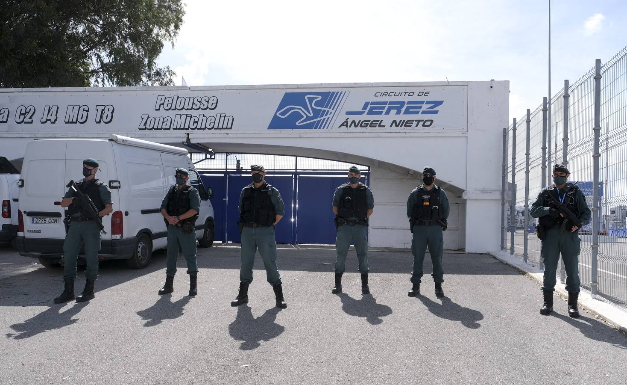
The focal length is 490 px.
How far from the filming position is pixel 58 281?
770 centimetres

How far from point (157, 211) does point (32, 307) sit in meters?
3.53

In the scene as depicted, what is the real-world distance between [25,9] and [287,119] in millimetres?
11523

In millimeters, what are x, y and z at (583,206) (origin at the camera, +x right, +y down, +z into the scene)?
(3171, 168, 5703)

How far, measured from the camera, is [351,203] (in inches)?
275

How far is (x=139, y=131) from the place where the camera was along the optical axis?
13156 millimetres

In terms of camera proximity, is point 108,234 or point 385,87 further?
point 385,87

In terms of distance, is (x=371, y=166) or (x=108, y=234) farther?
(x=371, y=166)

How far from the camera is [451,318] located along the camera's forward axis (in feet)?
18.3

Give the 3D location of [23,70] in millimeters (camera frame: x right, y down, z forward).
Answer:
(-11175, -4686, 18734)

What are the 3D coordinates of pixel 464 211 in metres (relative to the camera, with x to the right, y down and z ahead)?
(4.10, 0.52, 13.16)

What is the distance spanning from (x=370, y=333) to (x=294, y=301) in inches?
66.1

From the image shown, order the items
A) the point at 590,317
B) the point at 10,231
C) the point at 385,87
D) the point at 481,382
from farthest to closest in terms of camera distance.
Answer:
the point at 385,87, the point at 10,231, the point at 590,317, the point at 481,382

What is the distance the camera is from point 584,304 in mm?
6113

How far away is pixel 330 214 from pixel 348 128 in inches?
106

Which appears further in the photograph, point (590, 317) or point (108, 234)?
point (108, 234)

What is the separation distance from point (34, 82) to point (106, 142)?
13.5 metres

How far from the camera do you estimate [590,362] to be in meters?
4.10

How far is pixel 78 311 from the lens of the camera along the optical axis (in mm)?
5754

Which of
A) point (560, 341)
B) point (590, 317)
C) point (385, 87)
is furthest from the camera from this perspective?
point (385, 87)

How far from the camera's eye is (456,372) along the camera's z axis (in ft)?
12.6

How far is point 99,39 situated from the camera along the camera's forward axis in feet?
65.3

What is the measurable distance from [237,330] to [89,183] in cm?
306
